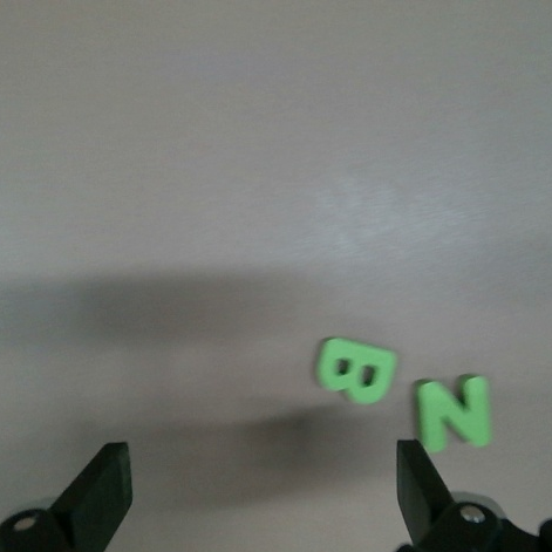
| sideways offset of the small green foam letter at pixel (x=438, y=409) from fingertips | 75 mm to the right |
